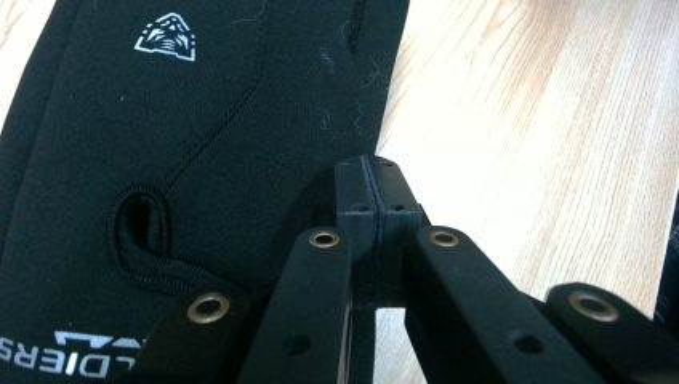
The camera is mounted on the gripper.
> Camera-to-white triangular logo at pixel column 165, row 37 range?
About 10.6 centimeters
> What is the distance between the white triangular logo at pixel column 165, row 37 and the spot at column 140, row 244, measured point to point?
About 6.3 centimeters
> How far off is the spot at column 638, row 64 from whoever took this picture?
About 18.4 centimeters
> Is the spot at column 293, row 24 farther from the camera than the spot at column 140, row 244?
Yep
